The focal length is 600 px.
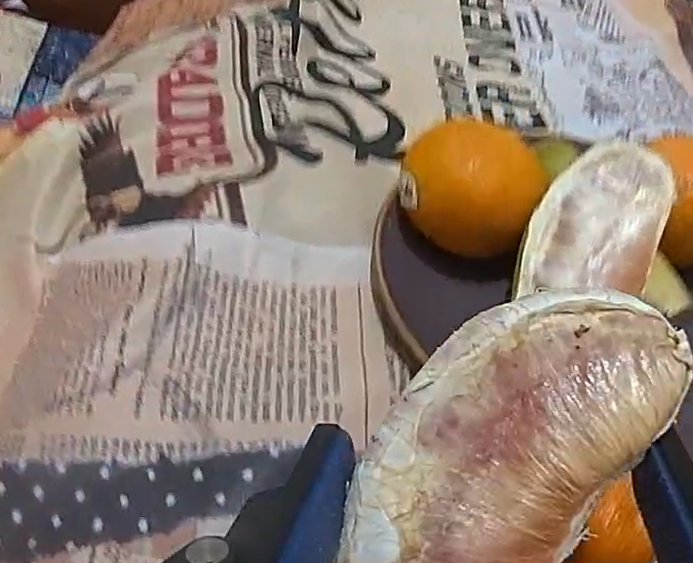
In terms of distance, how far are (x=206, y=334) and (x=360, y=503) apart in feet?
0.405

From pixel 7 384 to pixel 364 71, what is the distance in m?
0.290

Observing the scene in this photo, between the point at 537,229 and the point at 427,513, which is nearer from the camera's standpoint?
the point at 427,513

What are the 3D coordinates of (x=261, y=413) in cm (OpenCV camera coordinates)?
(-2.9, 4.3, 19.4)

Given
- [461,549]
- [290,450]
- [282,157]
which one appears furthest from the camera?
[282,157]

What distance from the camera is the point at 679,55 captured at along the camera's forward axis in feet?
1.476

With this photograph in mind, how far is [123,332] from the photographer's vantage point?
0.211 meters

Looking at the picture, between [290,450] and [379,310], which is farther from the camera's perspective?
[379,310]

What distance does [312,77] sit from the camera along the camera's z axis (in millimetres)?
374

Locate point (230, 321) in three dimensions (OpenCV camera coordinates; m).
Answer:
(-0.043, 0.015, 0.220)

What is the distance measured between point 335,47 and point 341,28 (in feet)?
0.081

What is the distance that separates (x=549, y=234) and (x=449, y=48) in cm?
26.1

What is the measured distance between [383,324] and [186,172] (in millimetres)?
121

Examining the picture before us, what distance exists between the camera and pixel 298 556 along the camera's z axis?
0.085 m

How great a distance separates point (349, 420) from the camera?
19.5 cm

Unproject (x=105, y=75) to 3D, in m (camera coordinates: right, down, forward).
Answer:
(-0.208, -0.166, 0.452)

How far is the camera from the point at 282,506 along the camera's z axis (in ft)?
0.303

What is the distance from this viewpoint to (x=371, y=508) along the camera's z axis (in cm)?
10.4

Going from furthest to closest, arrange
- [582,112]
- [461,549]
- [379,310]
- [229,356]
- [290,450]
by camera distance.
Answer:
1. [582,112]
2. [379,310]
3. [229,356]
4. [290,450]
5. [461,549]

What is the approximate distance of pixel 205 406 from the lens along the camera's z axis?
0.635 feet

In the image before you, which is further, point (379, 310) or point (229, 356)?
point (379, 310)

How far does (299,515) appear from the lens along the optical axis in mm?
90

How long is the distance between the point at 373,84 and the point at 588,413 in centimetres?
31.9
